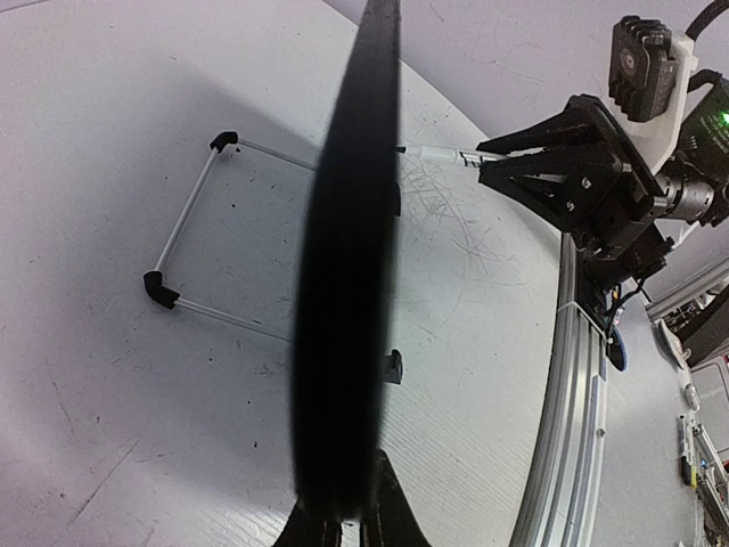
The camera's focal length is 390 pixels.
Where along the depth axis is point (85, 62), counting from the camera?
Options: 14.3 centimetres | 4.1 centimetres | 26.7 centimetres | 7.6 centimetres
=> 26.7 centimetres
What depth does the camera see point (533, 486) at?
Options: 14.0 centimetres | 27.7 centimetres | 19.7 centimetres
=> 27.7 centimetres
Point (132, 308) vs point (407, 193): is the first one nearer the camera?
Options: No | Yes
=> Yes
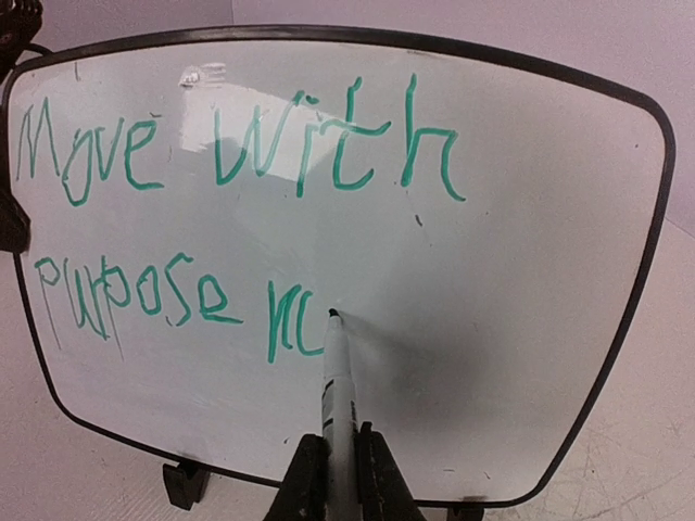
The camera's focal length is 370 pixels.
Where along the depth axis is point (210, 153), counting from the camera?
Options: 26.2 centimetres | 12.0 centimetres
=> 12.0 centimetres
What depth does the camera see point (487, 136) at?
Options: 7.2 centimetres | 10.8 centimetres
=> 10.8 centimetres
Point (358, 143) vs point (370, 405): is the first one nearer the camera?
Options: No | Yes
=> Yes
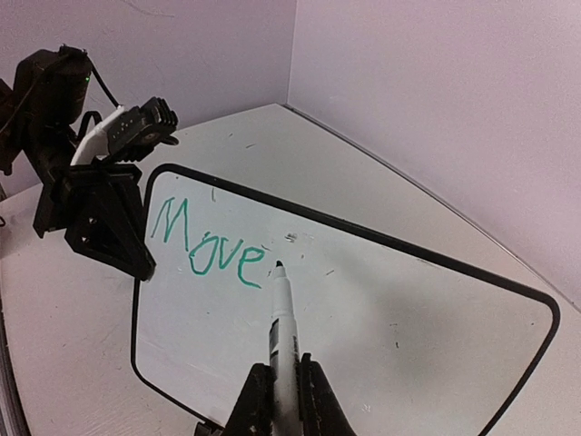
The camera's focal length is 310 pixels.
Where along the depth axis is point (33, 241), counting from the camera?
Options: 75.7 centimetres | 10.1 centimetres | 38.7 centimetres | 19.7 centimetres
=> 38.7 centimetres
What depth does the camera see point (98, 273) at?
Options: 36.4 centimetres | 70.1 centimetres
=> 36.4 centimetres
Point (322, 20) vs point (375, 29): is the first one nearer the camera?
Options: Yes | No
=> No
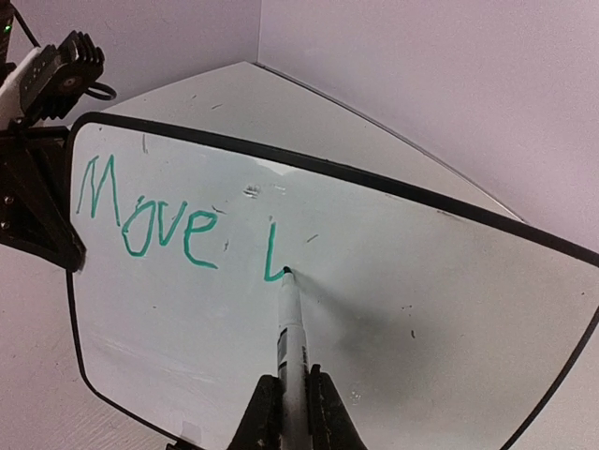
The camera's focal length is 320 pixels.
Where along the depth axis is point (116, 71), counting from the camera?
Options: 30.8 centimetres | 52.0 centimetres
=> 52.0 centimetres
What depth does the camera see point (518, 257) at?
Options: 7.4 centimetres | 10.9 centimetres
=> 10.9 centimetres
Point (30, 143) vs point (295, 158): is the first one nearer the camera?
Options: No | Yes
=> No
